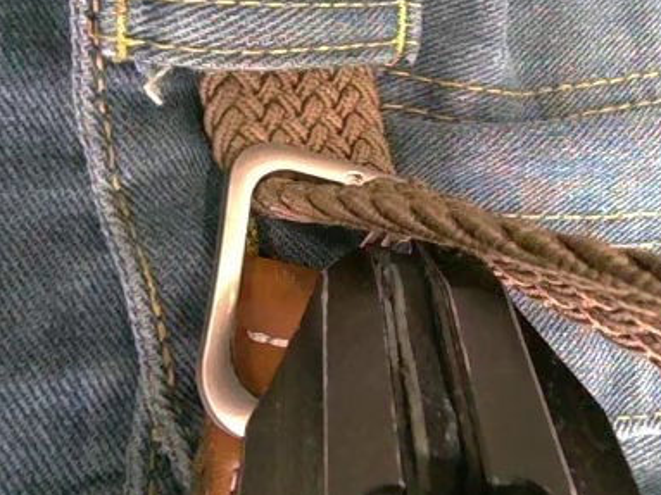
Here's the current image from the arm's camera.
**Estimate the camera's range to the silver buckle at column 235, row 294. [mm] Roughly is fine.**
89

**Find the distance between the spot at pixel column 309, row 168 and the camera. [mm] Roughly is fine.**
92

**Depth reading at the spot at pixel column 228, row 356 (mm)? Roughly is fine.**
88

